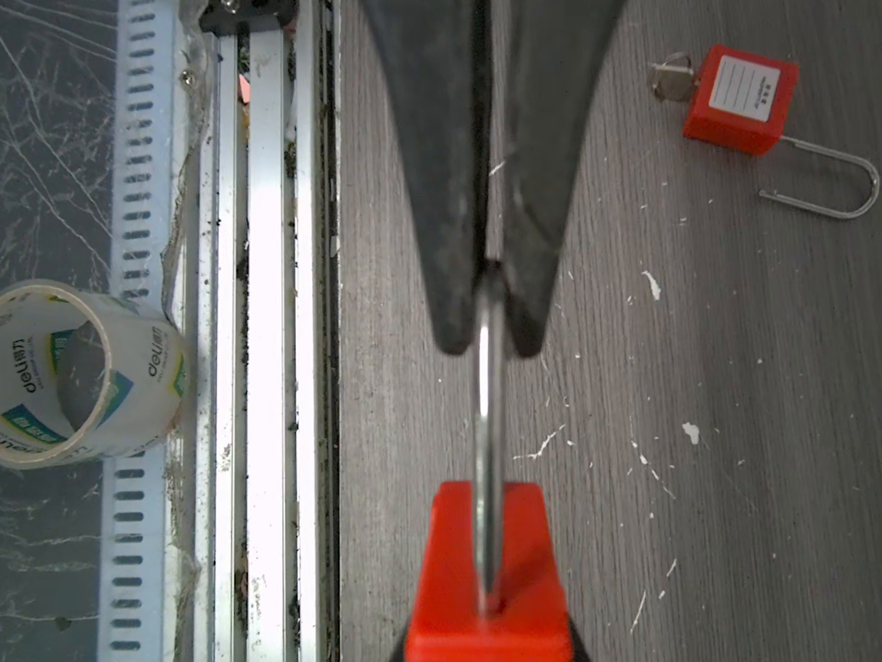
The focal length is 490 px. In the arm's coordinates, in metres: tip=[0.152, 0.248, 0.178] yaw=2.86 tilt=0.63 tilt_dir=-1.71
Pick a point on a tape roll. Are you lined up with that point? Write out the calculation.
Tape roll: at (13, 342)
Spot straight below the gripper: (482, 630)
Error right in the picture ~ -0.265 m
Error up in the picture ~ 0.082 m
Picture right, in the arm's axes = (cos(yaw), sin(yaw)) = (cos(2.86), sin(2.86)) = (-0.961, 0.278)
Picture up, in the arm's axes = (-sin(yaw), cos(yaw)) = (-0.278, -0.961)
Move = error right * picture right + error up * picture up = -0.265 * (-0.961, 0.278) + 0.082 * (-0.278, -0.961) = (0.232, -0.152) m
Target = tip + move = (0.152, 0.248) + (0.232, -0.152) = (0.384, 0.096) m
Length of the move = sqrt(0.232**2 + (-0.152)**2) = 0.277 m
Lined up (within 0.02 m)? 0.277 >= 0.02, so no
